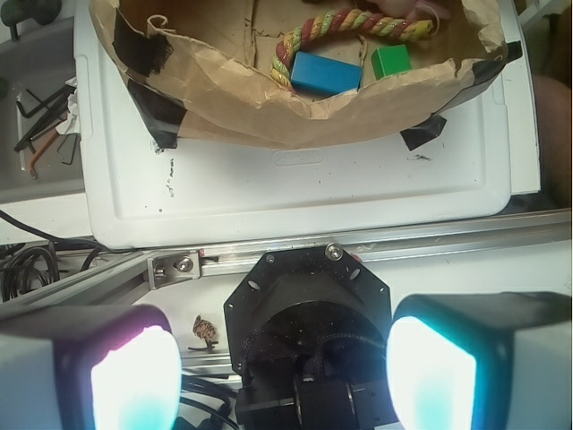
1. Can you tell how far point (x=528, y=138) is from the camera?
267 mm
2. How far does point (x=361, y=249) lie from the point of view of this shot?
274 mm
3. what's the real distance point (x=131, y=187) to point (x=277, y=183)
138 mm
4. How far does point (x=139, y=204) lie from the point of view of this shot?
277 mm
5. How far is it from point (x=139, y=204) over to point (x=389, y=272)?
245 mm
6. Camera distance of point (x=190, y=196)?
277 mm
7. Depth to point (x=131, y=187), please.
277 mm
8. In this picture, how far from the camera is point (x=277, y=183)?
273 mm
